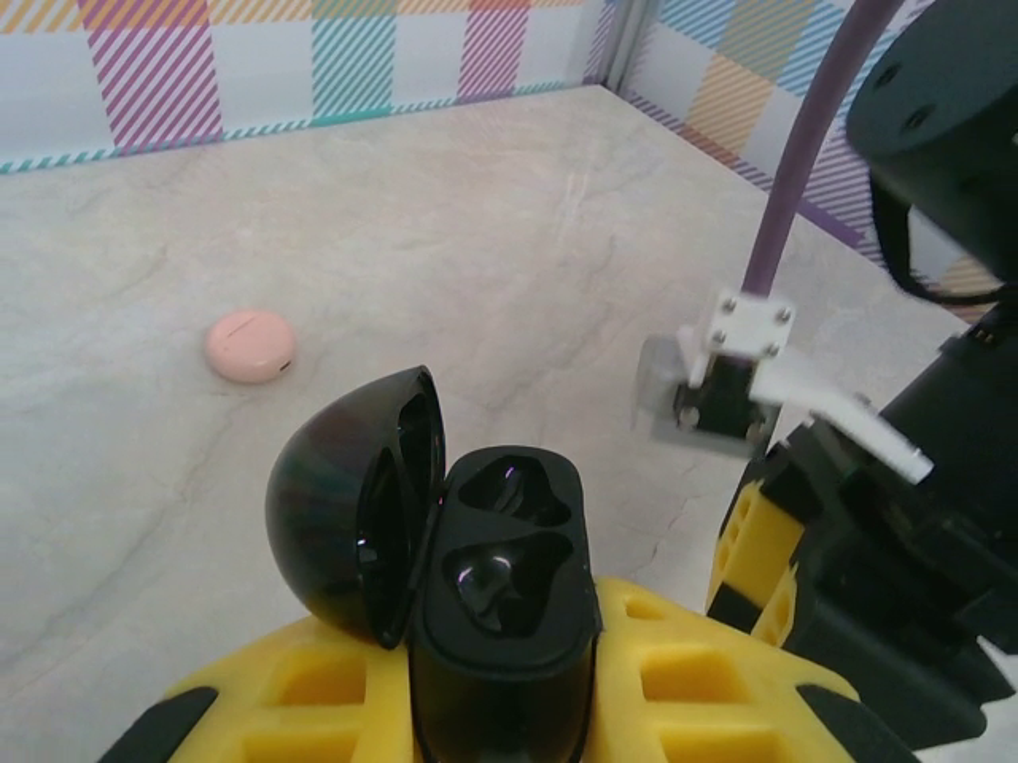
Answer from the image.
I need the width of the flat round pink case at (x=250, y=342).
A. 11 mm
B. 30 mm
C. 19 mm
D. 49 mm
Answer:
D.
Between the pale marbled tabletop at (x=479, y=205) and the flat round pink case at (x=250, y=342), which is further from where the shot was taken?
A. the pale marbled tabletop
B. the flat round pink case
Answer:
A.
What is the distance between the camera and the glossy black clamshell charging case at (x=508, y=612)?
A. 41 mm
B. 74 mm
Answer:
B.
